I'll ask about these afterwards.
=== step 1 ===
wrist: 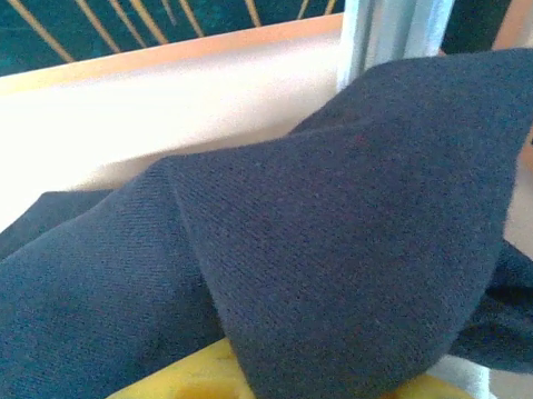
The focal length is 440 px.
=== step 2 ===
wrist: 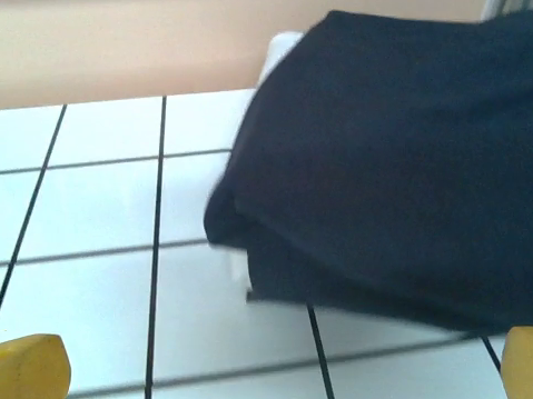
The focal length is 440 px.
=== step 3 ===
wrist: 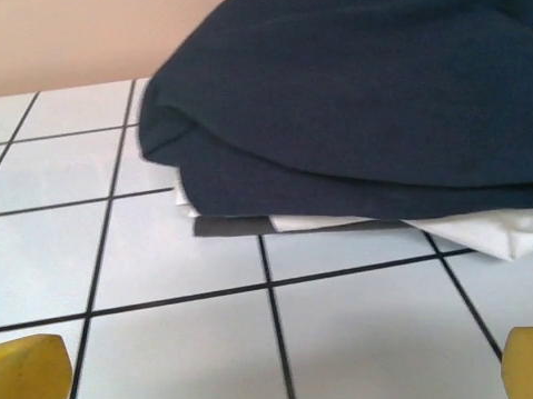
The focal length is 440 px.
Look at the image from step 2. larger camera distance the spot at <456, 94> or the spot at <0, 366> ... The spot at <456, 94>.
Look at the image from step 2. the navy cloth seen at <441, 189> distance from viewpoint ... 20.8 centimeters.
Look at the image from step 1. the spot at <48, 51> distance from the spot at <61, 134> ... 5.5 centimeters.
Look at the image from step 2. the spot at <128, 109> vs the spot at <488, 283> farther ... The spot at <128, 109>.
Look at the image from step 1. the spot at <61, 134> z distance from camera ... 26.3 centimeters.
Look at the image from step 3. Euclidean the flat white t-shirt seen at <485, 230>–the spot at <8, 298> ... 26.3 centimeters.
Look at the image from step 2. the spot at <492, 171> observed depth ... 21.5 centimeters.
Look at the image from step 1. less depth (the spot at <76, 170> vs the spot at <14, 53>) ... The spot at <14, 53>.
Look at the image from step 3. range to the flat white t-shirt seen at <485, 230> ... 22.0 centimeters.
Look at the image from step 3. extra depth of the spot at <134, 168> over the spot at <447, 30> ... 10.5 centimeters.
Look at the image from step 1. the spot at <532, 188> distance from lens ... 19.5 centimeters.
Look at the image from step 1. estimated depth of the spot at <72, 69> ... 23.4 centimeters.
